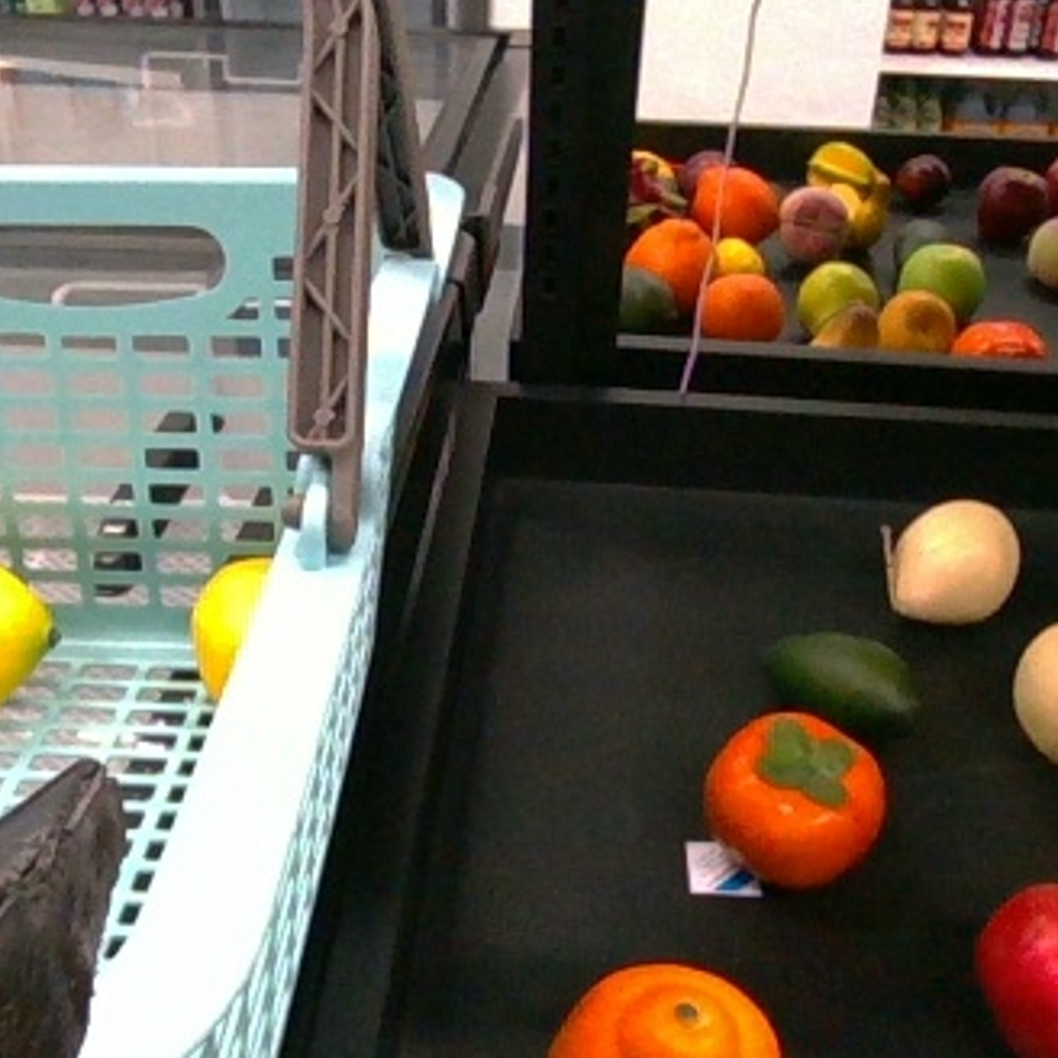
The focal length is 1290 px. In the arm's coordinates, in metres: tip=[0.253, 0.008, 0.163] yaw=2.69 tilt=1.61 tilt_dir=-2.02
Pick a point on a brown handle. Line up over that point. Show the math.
Brown handle: at (333, 66)
Spot straight below the gripper: below the picture
Error right in the picture ≈ -0.045 m
Error up in the picture ≈ 0.170 m
Picture right, in the arm's axes = (cos(yaw), sin(yaw)) = (cos(2.69), sin(2.69)) = (-0.900, 0.436)
Picture up, in the arm's axes = (-sin(yaw), cos(yaw)) = (-0.436, -0.900)
Move = error right × picture right + error up × picture up = -0.045 × (-0.900, 0.436) + 0.170 × (-0.436, -0.900) = (-0.034, -0.173) m
Goal = tip + move = (0.253, 0.008) + (-0.034, -0.173) = (0.219, -0.165) m
Distance to move = √((-0.034)² + (-0.173)²) = 0.176 m
Already lined up (within 0.02 m)? 0.176 ≥ 0.02, so no
